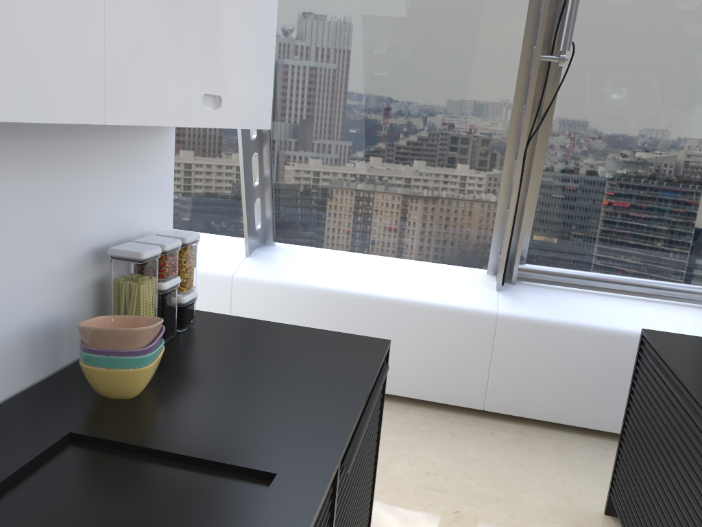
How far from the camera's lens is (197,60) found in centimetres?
145

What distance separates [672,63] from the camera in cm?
303

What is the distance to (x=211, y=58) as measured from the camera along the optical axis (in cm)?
152

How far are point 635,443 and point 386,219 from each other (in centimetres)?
192

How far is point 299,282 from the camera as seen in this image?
3.54m

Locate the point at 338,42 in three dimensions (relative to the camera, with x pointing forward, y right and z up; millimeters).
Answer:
(3344, -70, 1216)

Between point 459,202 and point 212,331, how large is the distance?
6.71ft

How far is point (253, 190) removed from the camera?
12.1 ft

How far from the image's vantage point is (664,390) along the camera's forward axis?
2.16 metres

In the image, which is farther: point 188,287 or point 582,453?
point 582,453

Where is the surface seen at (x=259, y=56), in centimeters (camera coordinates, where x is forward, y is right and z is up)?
(184, -28, 62)

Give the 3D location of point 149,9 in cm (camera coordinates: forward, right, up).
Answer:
(122, -41, 51)

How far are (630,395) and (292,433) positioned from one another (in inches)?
67.9

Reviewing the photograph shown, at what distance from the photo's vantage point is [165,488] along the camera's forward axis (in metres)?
1.19

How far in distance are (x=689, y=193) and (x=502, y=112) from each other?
1.10 meters

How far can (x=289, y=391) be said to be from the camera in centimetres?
162

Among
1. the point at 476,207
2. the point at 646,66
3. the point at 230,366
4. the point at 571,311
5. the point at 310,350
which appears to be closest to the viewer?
the point at 230,366

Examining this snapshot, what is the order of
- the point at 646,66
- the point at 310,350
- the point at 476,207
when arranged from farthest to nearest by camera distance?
the point at 476,207 > the point at 646,66 > the point at 310,350

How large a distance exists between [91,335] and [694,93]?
9.98 ft

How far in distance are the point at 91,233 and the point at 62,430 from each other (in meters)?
0.59

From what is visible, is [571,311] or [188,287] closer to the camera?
[188,287]

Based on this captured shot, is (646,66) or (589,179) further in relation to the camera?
(589,179)

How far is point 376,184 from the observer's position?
3.69 metres
